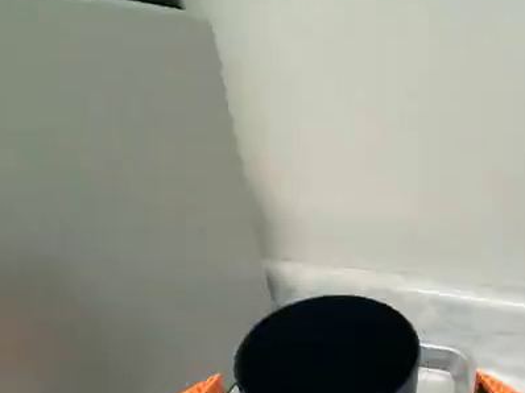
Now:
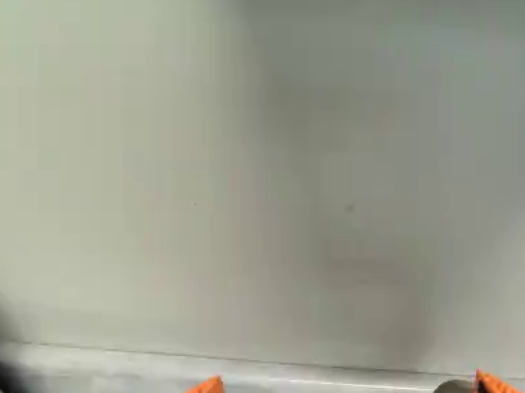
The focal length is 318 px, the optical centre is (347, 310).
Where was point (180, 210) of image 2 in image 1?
out of view
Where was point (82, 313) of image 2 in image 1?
[353, 220]
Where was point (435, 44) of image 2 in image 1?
out of view
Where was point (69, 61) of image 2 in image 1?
out of view
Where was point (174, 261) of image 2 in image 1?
[494, 140]
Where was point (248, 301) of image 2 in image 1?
out of view
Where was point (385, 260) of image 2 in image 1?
out of view
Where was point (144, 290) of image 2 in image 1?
[437, 186]
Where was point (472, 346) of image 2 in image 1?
out of view
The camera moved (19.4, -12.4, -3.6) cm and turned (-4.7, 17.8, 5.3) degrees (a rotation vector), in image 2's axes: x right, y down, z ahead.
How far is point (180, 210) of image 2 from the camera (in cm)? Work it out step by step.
Match in image 1: out of view, so can't triangulate
Depth by eye ≈ 27.8 cm
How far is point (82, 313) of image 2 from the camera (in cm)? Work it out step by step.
Match in image 1: (353, 220)
Lens distortion: small
Corrected for the turn = (353, 220) rotated by (4.7, -17.8, -5.3) degrees = (240, 190)
Shift in x = 240 - 82 = 158 px
Pixels from centre = 240 - 347 = -107 px
Depth = (focal length × move right - pixels from centre × move ahead) / shift = (318 × 19.4 - (-107) × (-3.6)) / 158 = (6169.2 - 385.2) / 158 = 5784 / 158 = 36.6 cm
